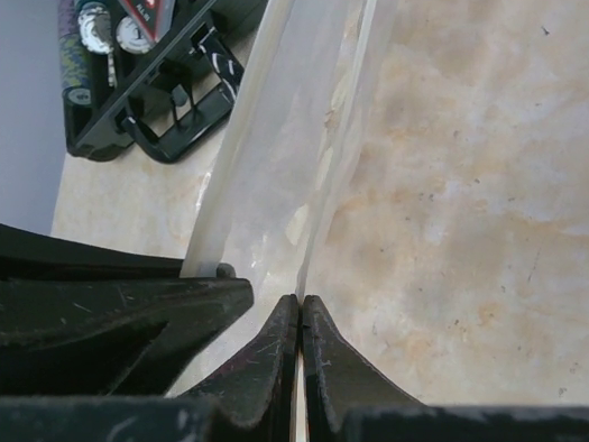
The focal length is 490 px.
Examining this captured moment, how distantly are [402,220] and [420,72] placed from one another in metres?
0.093

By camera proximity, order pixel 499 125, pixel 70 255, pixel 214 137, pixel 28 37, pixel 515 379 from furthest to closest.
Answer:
pixel 28 37, pixel 214 137, pixel 499 125, pixel 515 379, pixel 70 255

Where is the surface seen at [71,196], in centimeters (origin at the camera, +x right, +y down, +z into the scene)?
(-27.9, -3.0, 62.0)

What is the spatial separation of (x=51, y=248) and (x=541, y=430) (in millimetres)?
117

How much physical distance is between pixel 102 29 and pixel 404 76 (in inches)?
12.72

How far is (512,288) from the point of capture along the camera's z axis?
244 millimetres

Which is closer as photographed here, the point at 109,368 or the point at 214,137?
the point at 109,368

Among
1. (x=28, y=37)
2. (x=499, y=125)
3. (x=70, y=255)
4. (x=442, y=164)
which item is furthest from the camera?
(x=28, y=37)

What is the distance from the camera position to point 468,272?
26.2cm

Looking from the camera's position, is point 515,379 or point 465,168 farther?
point 465,168

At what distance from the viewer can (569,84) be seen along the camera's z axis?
0.240m

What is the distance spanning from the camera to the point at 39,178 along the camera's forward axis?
0.692 m

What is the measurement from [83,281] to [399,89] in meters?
0.242

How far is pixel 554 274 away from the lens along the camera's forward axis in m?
0.232

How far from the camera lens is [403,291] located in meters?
0.287

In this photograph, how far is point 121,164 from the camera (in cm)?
54.3

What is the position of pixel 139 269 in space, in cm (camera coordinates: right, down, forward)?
(-4.2, 1.3, 13.4)

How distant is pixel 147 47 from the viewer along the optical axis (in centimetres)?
45.0

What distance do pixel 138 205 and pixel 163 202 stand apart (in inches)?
1.83

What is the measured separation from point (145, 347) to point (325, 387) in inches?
2.66

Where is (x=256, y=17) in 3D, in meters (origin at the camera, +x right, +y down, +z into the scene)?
(-0.030, -0.162, 0.394)

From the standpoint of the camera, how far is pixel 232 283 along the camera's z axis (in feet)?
0.495

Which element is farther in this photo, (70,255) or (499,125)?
(499,125)
